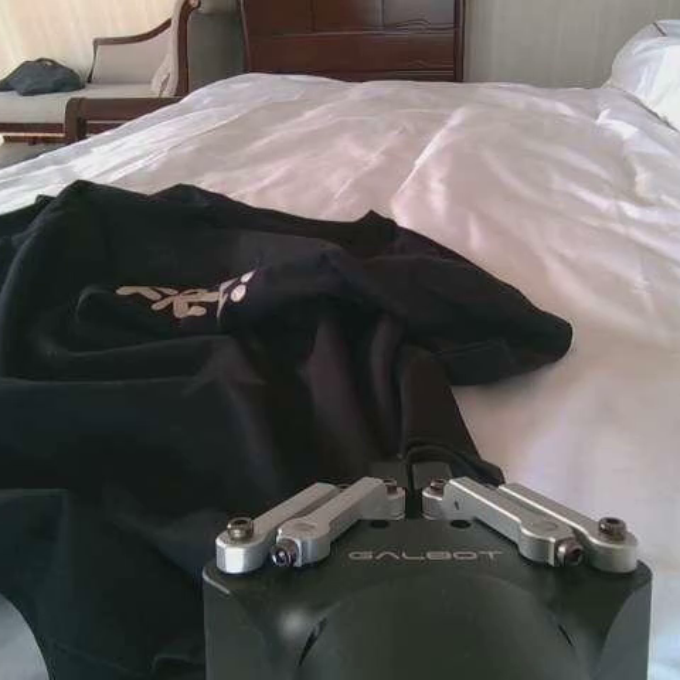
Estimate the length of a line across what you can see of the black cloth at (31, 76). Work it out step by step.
True size ≈ 42.2 cm
Edges: (2, 80), (76, 72)
Apparent size = √((76 - 2)² + (80 - 72)²) = 74 px
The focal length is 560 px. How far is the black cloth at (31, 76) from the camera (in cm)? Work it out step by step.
Depth = focal length · true size / apparent size = 560 · 42.2 / 74 = 319.4 cm
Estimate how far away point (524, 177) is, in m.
0.684
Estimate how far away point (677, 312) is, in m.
0.419
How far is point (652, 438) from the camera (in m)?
0.287
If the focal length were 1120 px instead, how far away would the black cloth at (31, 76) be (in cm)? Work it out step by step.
Depth = focal length · true size / apparent size = 1120 · 42.2 / 74 = 638.7 cm
